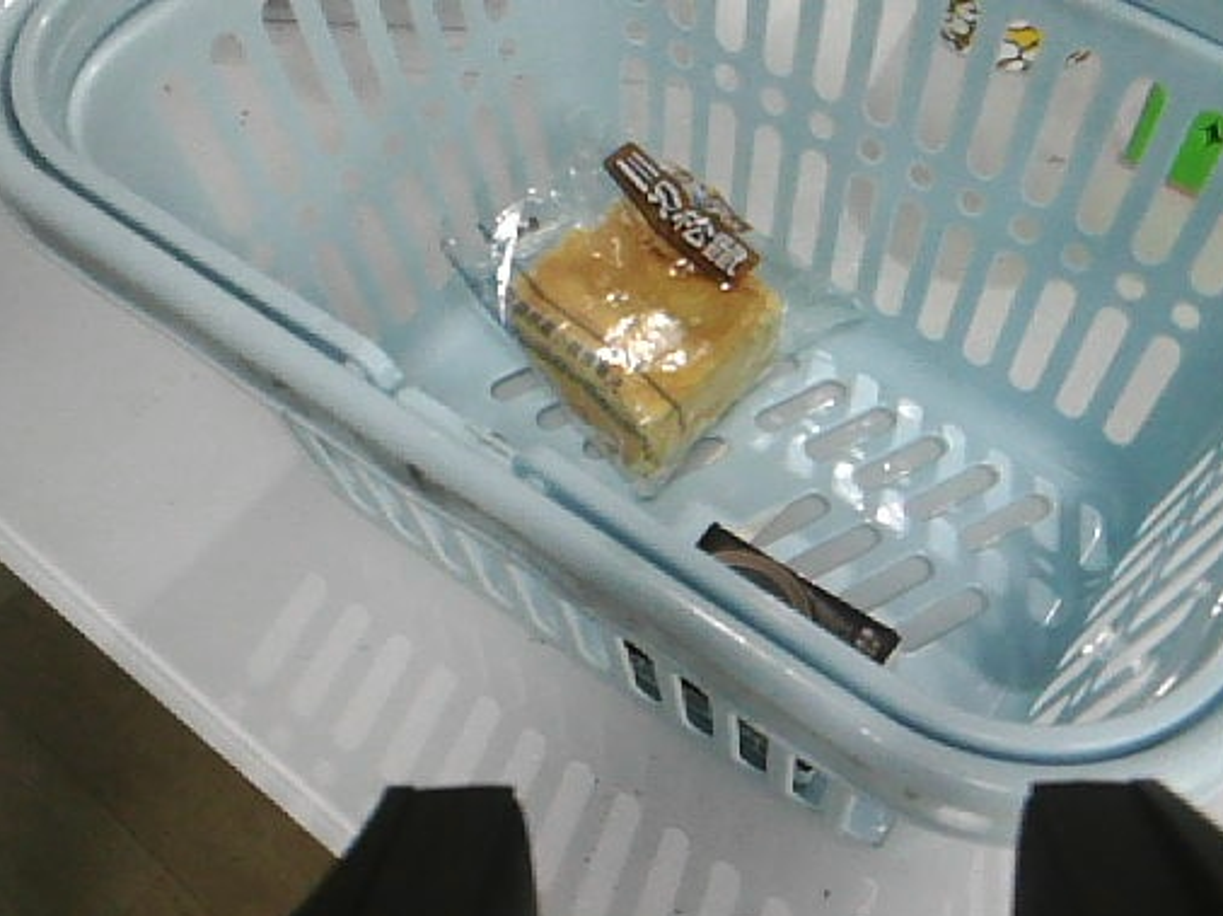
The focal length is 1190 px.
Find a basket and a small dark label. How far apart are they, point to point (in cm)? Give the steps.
Basket: at (1175, 254), depth ≈ 34.9 cm
Small dark label: at (687, 211), depth ≈ 41.8 cm
Gap in the image plane ≈ 14.9 cm
Depth gap = 41.8 - 34.9 = 6.9 cm
Distance = √(gap in the image plane² + depth gap²) = √(14.9² + 6.9²) = 16.4 cm
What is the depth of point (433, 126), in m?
0.395
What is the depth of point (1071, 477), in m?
0.433
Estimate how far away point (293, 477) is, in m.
0.434
